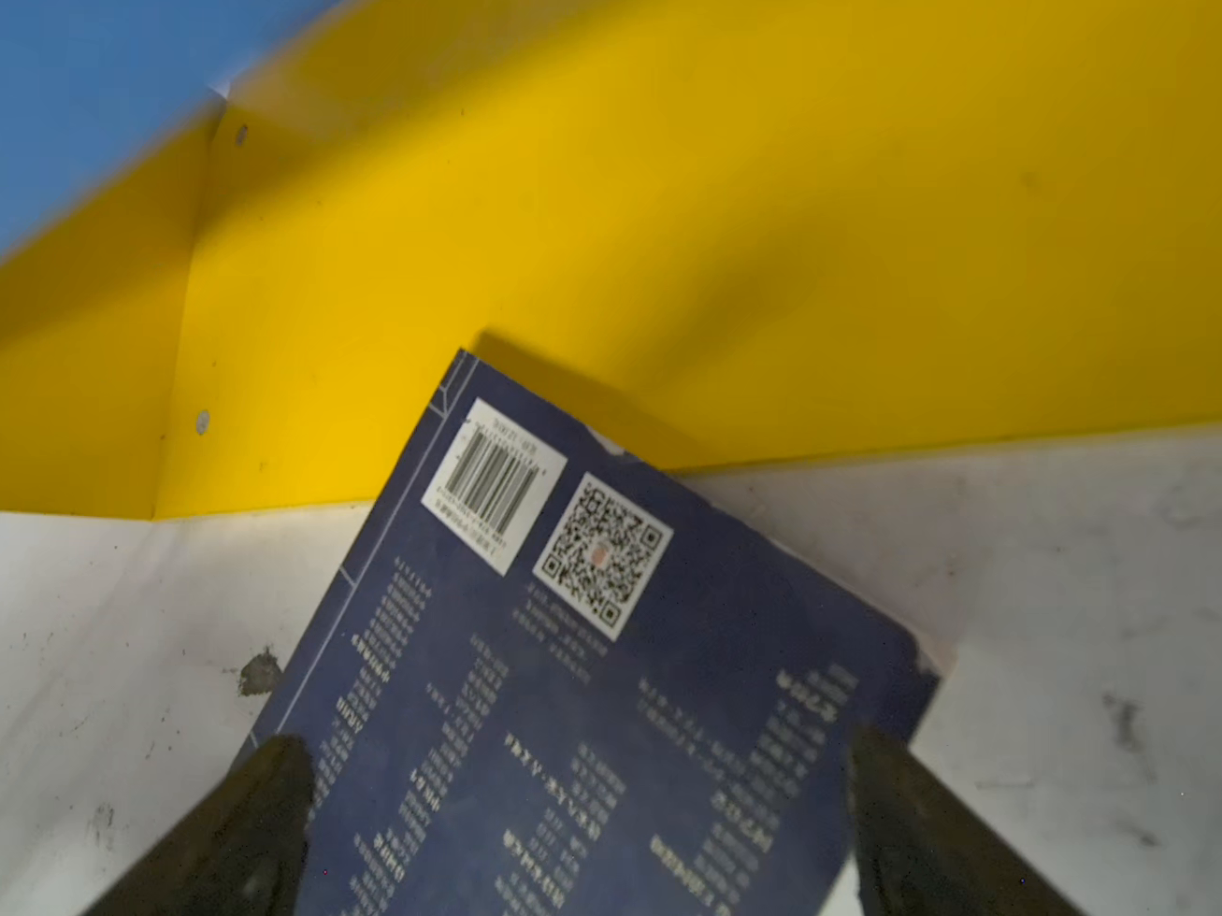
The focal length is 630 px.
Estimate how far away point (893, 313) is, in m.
0.13
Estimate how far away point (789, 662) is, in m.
0.12
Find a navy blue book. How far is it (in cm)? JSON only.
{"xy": [574, 693], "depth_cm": 13.5}
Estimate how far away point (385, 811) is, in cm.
14.9
